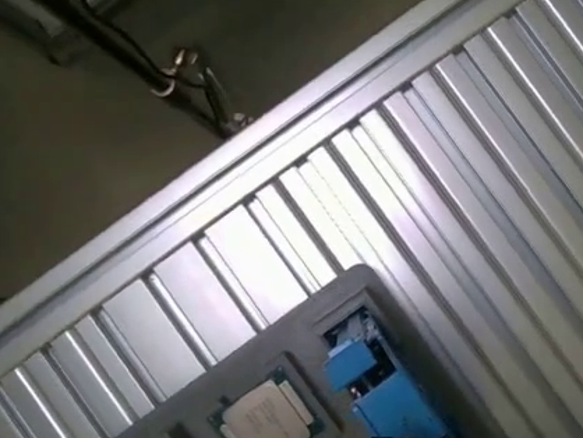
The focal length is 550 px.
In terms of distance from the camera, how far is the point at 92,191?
48.96 inches

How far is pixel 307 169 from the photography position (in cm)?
34.5

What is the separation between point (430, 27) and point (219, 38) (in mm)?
933

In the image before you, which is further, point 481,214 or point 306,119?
point 306,119

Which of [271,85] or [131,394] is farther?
[271,85]

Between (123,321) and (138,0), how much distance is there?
3.478 feet

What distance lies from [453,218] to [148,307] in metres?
0.20

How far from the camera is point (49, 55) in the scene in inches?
49.53

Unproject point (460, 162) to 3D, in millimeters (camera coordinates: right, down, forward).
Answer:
(104, -35, 331)

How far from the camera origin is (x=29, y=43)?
1.22 m

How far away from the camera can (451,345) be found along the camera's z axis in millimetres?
321

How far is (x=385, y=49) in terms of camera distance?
33.9 cm

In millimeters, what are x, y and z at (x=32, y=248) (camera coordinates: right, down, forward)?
(-559, 67, 1252)

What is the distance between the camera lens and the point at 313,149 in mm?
344

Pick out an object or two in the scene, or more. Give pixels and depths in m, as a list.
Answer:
- small square silver chip (269,424): 0.310 m

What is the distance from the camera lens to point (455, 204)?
12.94 inches

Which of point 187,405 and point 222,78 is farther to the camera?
point 222,78

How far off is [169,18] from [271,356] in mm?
1060
